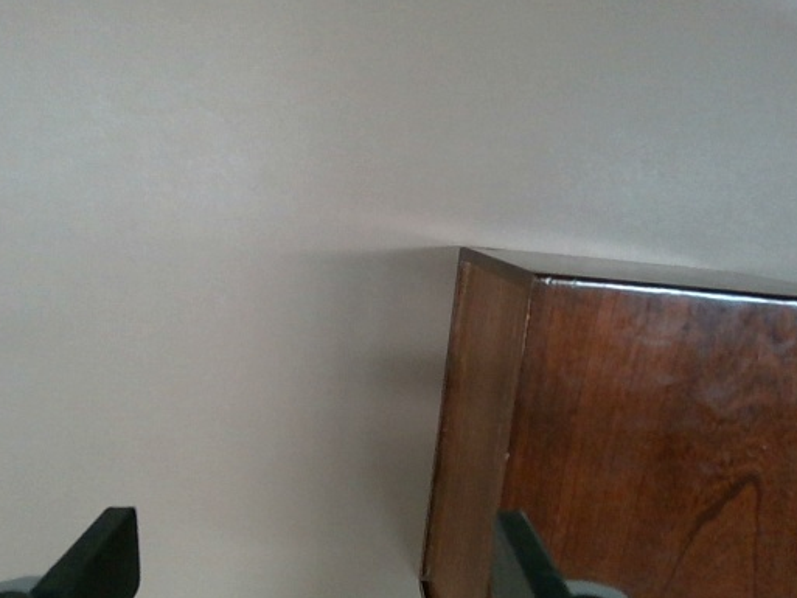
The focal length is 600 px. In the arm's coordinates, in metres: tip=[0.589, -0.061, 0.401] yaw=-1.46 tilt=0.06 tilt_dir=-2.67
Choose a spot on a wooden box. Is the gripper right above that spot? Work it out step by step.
Wooden box: at (653, 409)
Where the gripper would land: (332, 316)
Offset right in the picture ≈ 0.199 m
Offset up in the picture ≈ -0.031 m
Picture right, in the arm's axes = (cos(yaw), sin(yaw)) = (cos(-1.46), sin(-1.46)) = (0.111, -0.994)
Picture up, in the arm's axes = (-sin(yaw), cos(yaw)) = (0.994, 0.111)
Move = offset right × picture right + offset up × picture up = 0.199 × (0.111, -0.994) + (-0.031) × (0.994, 0.111) = (-0.009, -0.201) m
New position = tip + move = (0.589, -0.061) + (-0.009, -0.201) = (0.580, -0.262) m
Distance to move = √((-0.009)² + (-0.201)²) = 0.201 m
Lined up (within 0.02 m)? 0.201 ≥ 0.02, so no
